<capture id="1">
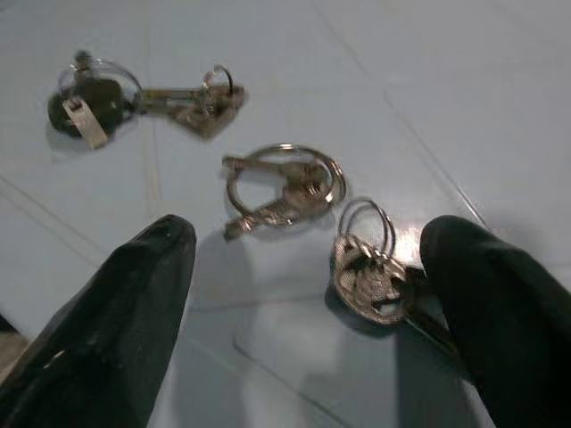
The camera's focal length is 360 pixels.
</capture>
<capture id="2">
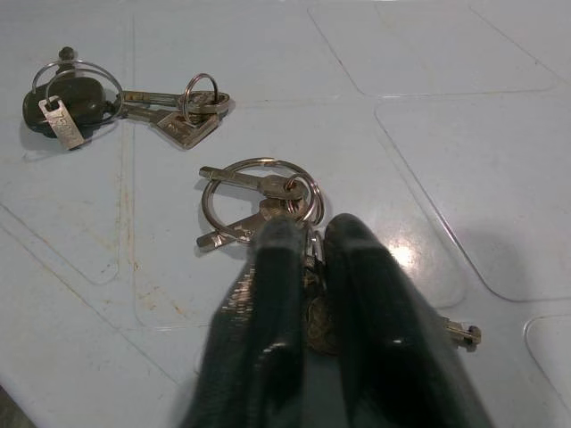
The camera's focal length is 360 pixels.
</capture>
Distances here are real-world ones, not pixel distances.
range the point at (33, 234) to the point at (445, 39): 229 millimetres.
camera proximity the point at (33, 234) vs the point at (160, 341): The point at (160, 341).
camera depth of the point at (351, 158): 144 millimetres.
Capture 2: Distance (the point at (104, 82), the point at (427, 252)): 162 millimetres.
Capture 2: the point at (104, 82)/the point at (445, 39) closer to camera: The point at (104, 82).
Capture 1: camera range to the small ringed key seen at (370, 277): 107 millimetres.
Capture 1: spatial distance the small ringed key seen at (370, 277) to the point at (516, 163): 78 millimetres.
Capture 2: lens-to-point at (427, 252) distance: 117 millimetres.
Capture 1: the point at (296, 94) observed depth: 167 millimetres.
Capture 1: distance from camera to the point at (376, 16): 212 millimetres.
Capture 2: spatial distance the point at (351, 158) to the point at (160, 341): 95 millimetres.
